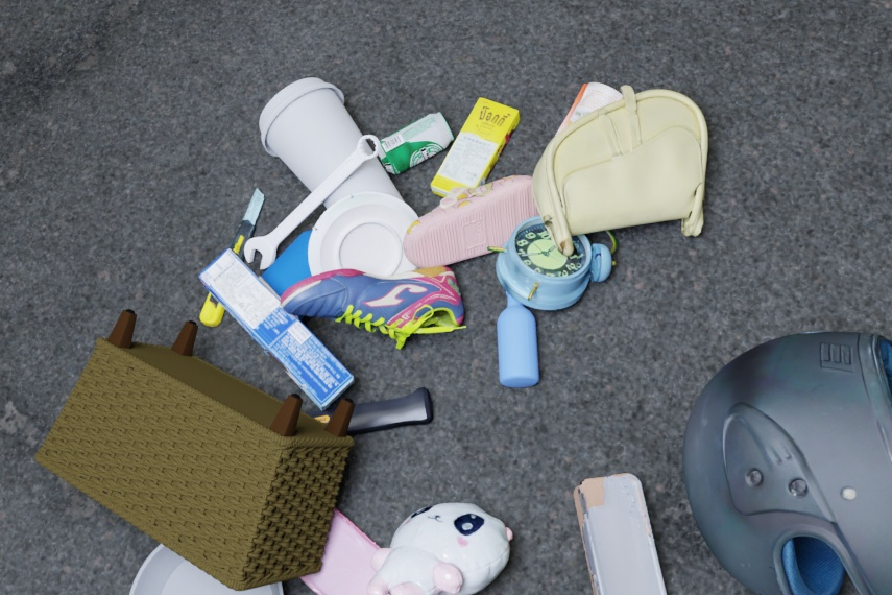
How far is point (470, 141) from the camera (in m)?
1.290
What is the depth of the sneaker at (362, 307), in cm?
116.8
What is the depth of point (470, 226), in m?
1.194
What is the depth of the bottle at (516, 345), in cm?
118.3
